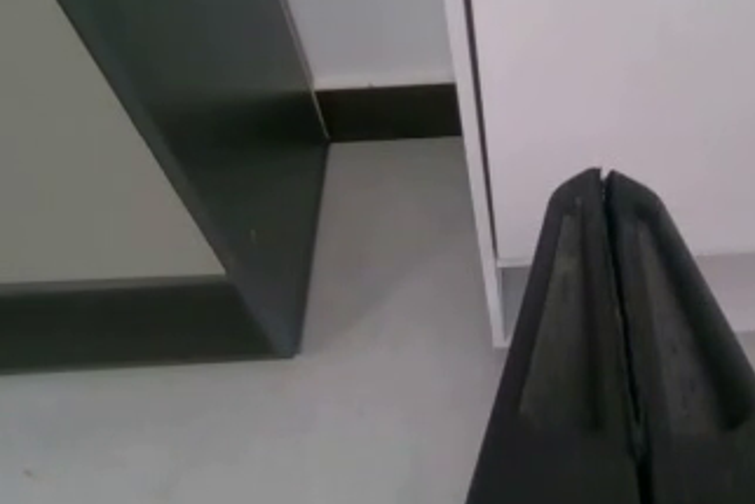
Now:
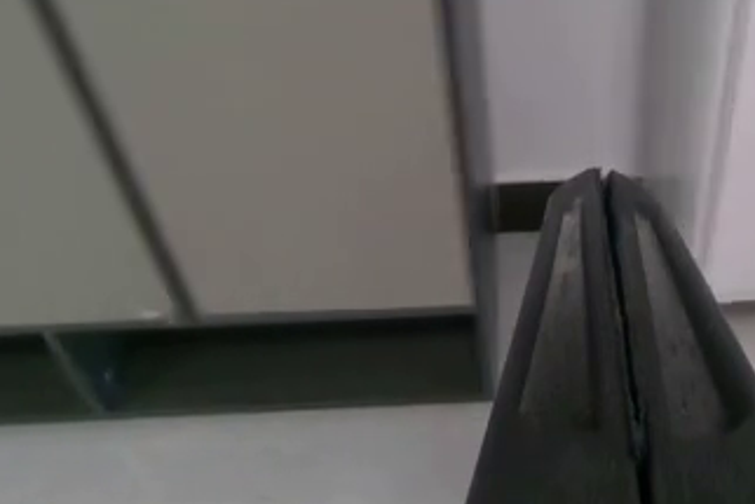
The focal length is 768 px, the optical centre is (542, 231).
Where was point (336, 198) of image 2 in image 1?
[3, 168]
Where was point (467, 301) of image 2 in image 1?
[219, 269]
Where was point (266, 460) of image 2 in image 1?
[30, 431]
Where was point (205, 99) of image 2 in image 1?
out of view
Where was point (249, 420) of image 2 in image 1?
[16, 383]
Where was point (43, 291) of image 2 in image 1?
out of view
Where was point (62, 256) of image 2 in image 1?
out of view
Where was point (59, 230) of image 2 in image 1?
out of view
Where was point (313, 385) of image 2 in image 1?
[83, 344]
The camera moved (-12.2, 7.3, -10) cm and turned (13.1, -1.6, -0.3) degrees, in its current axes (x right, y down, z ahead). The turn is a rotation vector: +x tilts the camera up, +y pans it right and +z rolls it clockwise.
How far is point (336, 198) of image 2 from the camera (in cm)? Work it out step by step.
In image 1: (3, 168)
Lens distortion: small
Corrected for the turn = (3, 168) rotated by (-13.1, 1.6, 0.3) degrees = (31, 341)
Disparity in x = 31 - 336 = -305 px
Pixels from centre = 31 - 542 = -511 px
Depth = (focal length * move right - pixels from centre * move ahead) / disparity = (768 * (-12.2) - (-511) * (-10)) / (-305) = (-9369.6 - 5110) / (-305) = -14479.6 / (-305) = 47.5 cm
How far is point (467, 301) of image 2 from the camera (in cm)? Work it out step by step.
In image 1: (219, 269)
Lens distortion: small
Corrected for the turn = (219, 269) rotated by (-13.1, 1.6, 0.3) degrees = (232, 447)
Disparity in x = 232 - 467 = -235 px
Pixels from centre = 232 - 542 = -310 px
Depth = (focal length * move right - pixels from centre * move ahead) / disparity = (768 * (-12.2) - (-310) * (-10)) / (-235) = (-9369.6 - 3100) / (-235) = -12469.6 / (-235) = 53.1 cm
